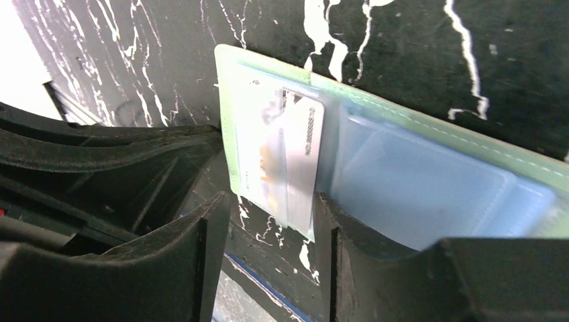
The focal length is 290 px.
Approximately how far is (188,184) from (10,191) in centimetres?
8.8

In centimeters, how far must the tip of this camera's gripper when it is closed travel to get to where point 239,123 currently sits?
4.6

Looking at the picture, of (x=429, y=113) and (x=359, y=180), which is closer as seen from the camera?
(x=429, y=113)

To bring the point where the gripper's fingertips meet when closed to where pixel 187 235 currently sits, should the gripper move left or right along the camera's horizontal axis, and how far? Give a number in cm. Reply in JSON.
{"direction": "left", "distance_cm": 2.1}

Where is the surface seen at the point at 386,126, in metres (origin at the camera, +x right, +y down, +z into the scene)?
(0.037, -0.014, 0.105)

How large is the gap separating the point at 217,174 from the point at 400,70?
0.560ft

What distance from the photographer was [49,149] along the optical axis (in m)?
0.12

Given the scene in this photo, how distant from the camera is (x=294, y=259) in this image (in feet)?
0.71

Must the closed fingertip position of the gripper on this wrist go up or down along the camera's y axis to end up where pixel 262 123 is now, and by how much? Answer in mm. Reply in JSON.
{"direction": "up", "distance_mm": 38}

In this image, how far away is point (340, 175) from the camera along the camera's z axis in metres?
0.13

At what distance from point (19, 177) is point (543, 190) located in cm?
17.7

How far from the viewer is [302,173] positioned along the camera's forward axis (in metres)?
0.15

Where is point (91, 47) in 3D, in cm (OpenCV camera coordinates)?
(-19.8, -11.9, 29.4)

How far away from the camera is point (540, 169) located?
8.1cm

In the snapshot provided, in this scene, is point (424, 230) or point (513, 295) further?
point (424, 230)

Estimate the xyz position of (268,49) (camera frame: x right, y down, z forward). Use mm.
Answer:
(-8, -53, 134)

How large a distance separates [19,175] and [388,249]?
13.5 centimetres

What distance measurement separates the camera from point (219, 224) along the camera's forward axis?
0.12 m

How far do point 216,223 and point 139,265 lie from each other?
0.06 m

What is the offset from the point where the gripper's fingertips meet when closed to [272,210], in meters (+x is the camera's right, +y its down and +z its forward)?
(0.000, 0.012, 0.034)

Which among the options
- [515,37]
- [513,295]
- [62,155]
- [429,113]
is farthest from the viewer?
[62,155]

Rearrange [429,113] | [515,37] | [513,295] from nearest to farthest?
1. [513,295]
2. [515,37]
3. [429,113]

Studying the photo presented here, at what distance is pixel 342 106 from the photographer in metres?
0.12

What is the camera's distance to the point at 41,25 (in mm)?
382

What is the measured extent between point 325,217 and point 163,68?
173 mm

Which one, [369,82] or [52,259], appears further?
[369,82]

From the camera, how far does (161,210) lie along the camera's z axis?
0.18m
